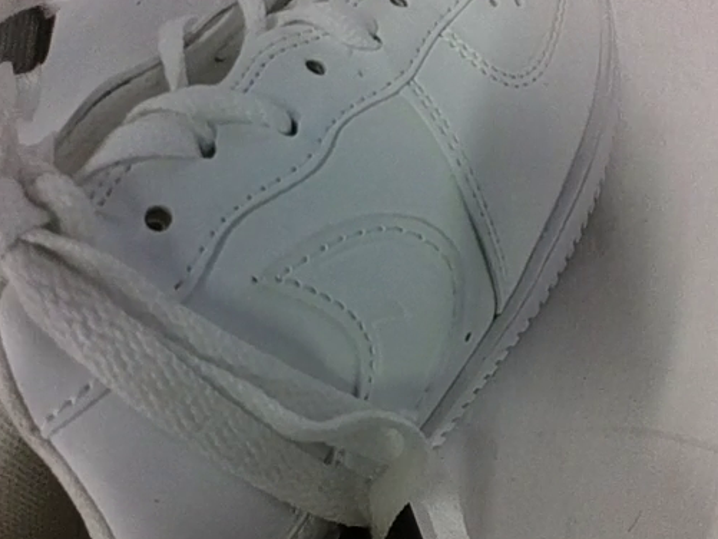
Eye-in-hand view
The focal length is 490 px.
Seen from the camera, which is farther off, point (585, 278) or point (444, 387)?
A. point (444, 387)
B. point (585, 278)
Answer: B
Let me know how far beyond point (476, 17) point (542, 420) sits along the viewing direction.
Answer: 1.2 inches
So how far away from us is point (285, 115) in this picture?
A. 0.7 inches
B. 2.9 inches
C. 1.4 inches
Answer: B
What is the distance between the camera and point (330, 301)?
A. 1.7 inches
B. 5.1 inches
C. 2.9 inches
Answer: C
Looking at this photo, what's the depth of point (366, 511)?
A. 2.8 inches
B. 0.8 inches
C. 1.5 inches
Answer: A
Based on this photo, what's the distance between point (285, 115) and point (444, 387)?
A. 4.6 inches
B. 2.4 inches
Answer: B
